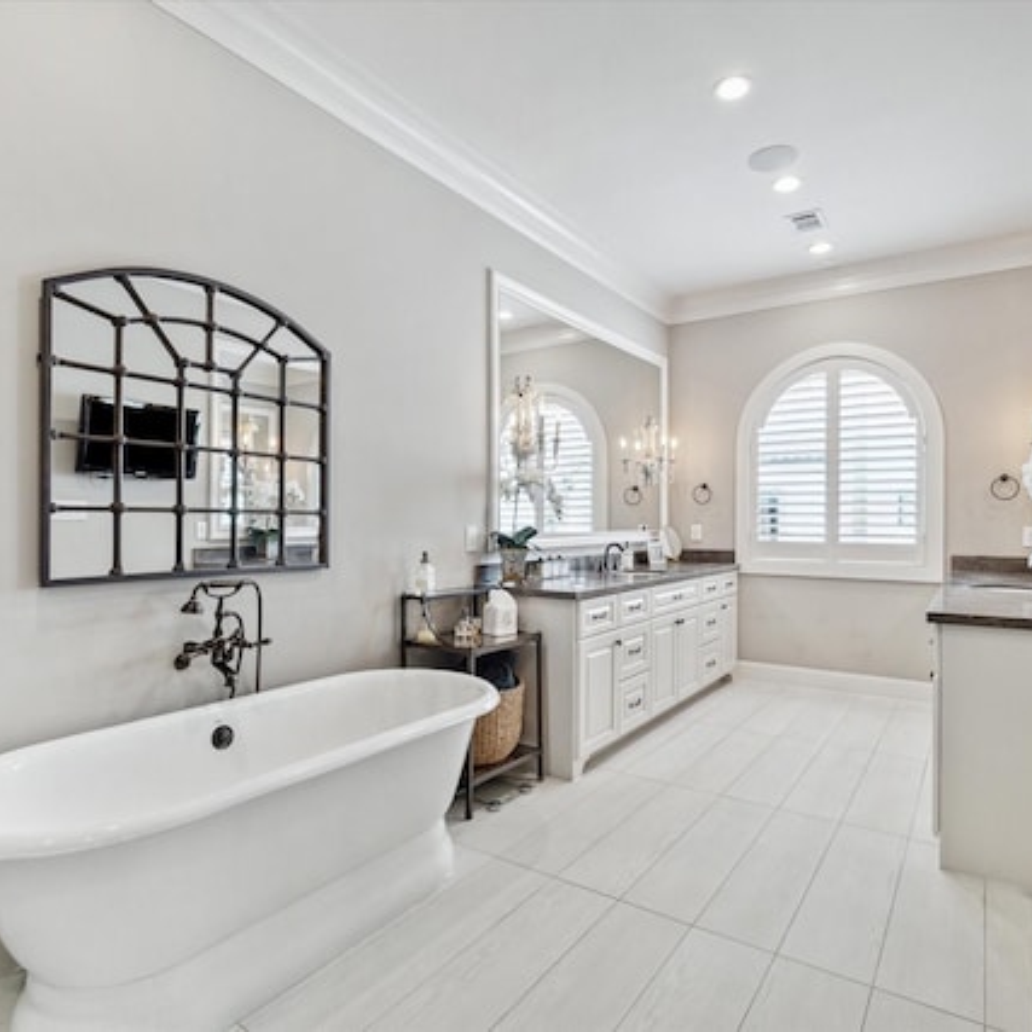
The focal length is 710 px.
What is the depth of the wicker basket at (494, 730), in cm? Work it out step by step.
Edge pixels: (522, 682), (474, 767)
Actual span ≈ 42.6 cm
Span in pixels = √((522 - 474)² + (767 - 682)²) = 98 px
Depth = focal length × actual span / span in pixels = 710 × 42.6 / 98 = 308.6 cm
